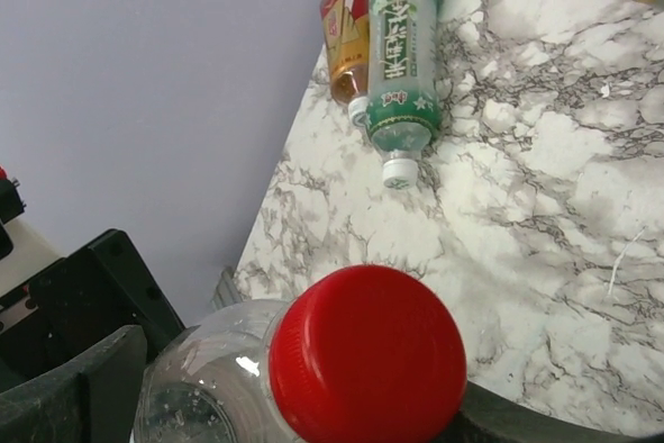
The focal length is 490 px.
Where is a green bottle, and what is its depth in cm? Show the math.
Position in the image: (403, 115)
Edge pixels: (370, 94), (436, 94)
Size in the image = 436 - 370 = 66 px
Real size ~ 5.7 cm
Depth = focal length * real size / size in the image = 490 * 5.7 / 66 = 42.3 cm
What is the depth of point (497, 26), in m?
0.407
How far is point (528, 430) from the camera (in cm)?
6.9
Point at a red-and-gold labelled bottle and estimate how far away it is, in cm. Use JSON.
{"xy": [351, 61], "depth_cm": 49.6}
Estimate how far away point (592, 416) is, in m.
0.283
